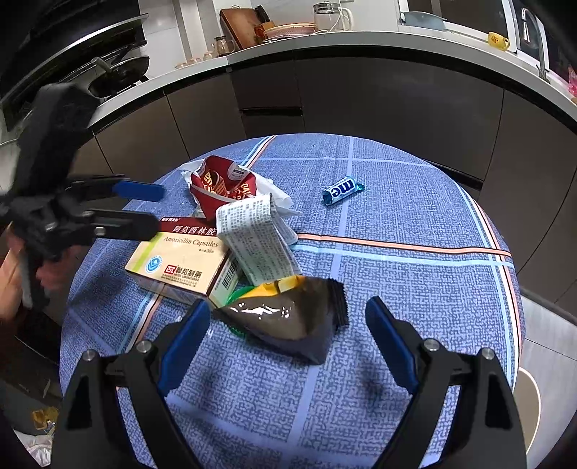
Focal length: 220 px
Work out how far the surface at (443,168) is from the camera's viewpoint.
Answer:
Depth: 550 millimetres.
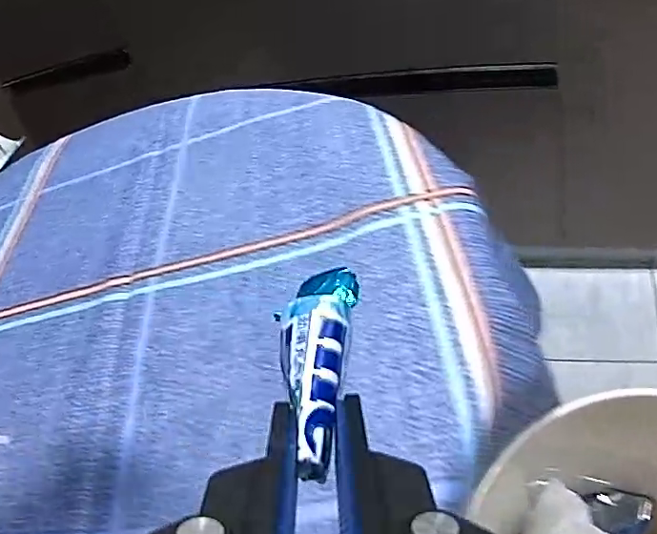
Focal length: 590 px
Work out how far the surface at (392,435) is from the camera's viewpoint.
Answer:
Depth: 220 millimetres.
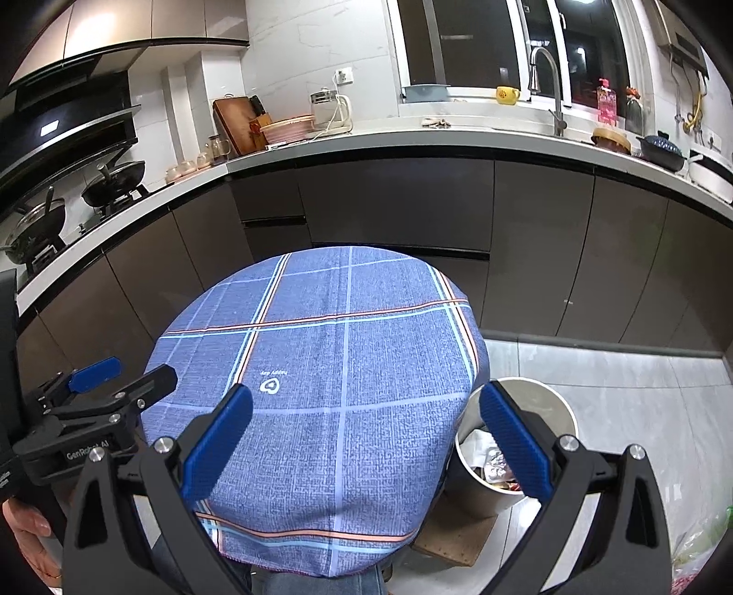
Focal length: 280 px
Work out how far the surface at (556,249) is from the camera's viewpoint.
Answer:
Depth: 767 millimetres.
